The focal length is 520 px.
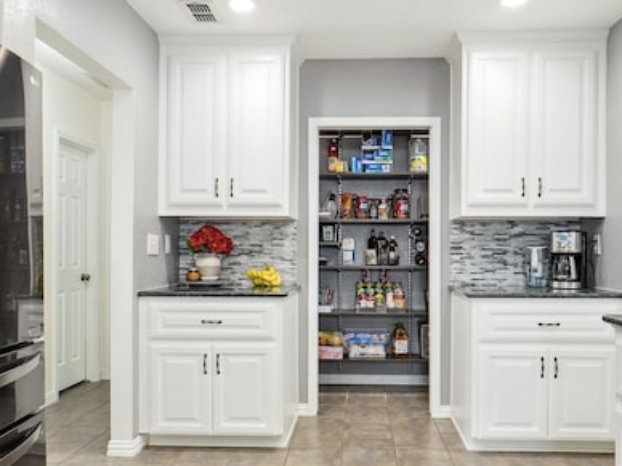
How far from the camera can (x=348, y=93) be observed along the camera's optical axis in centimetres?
383

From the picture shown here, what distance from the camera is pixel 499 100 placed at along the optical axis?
128 inches

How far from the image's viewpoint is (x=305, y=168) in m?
3.80

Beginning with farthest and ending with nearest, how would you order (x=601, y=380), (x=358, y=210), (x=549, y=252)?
1. (x=358, y=210)
2. (x=549, y=252)
3. (x=601, y=380)

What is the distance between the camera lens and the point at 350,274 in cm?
429

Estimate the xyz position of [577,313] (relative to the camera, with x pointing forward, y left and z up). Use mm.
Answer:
(2934, -1529, -458)

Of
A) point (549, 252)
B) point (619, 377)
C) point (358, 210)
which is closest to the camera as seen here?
point (619, 377)

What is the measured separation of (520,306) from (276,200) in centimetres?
160

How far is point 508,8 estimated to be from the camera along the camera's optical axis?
2910mm

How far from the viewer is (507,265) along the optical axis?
3654mm

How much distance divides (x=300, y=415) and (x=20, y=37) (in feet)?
9.21

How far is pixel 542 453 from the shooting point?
300 cm

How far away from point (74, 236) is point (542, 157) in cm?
355

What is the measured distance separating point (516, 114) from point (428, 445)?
6.90ft

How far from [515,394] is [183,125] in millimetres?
2616

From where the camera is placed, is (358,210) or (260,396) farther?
(358,210)

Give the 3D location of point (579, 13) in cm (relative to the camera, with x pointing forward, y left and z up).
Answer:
(296, -155, 126)

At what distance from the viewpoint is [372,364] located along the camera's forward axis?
421 cm

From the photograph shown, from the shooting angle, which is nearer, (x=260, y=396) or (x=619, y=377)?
(x=619, y=377)

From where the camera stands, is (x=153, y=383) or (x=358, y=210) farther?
(x=358, y=210)

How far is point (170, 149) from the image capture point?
3.41 meters

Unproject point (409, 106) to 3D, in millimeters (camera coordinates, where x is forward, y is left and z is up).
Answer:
(3795, -723, 922)

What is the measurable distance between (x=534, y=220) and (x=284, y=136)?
1823mm
